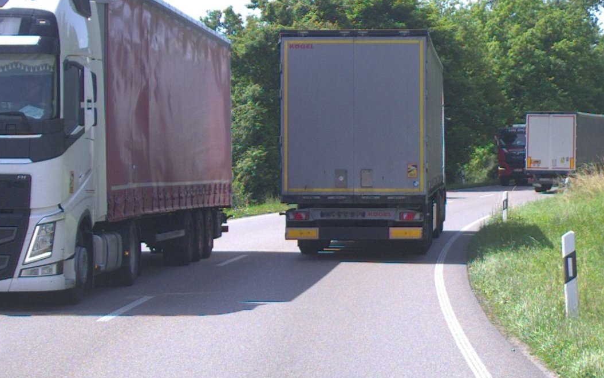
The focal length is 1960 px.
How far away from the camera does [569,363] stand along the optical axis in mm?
15406

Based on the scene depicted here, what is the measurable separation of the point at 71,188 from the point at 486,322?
17.3 ft

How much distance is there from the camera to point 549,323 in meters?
18.2

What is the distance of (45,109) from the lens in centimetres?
2284

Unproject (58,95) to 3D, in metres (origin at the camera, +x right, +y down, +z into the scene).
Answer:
(-3.00, -1.14, 24.19)

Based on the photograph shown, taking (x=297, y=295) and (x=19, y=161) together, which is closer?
(x=19, y=161)

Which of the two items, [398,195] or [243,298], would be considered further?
[398,195]

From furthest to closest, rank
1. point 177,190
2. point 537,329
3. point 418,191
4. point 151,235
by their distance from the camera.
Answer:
point 418,191 > point 177,190 > point 151,235 > point 537,329

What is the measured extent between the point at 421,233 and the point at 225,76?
14.6 feet

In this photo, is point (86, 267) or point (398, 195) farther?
point (398, 195)

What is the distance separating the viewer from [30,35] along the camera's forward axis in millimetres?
23052

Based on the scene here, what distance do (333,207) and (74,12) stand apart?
10852mm

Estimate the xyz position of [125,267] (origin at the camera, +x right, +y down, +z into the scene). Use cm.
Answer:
(-223, 99, 2493)

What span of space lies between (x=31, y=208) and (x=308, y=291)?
418 centimetres

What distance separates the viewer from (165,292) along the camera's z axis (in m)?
24.9

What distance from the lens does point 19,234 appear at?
74.8ft

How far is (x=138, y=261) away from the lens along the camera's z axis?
25856 mm

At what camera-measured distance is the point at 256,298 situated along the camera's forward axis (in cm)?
2392

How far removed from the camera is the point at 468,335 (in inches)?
743

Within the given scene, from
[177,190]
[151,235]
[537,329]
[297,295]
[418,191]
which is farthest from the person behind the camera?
[418,191]

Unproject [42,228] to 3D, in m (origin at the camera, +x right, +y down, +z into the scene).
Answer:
(-3.00, 0.45, 22.74)

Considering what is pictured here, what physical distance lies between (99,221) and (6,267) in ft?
3.95

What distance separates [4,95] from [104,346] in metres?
7.49
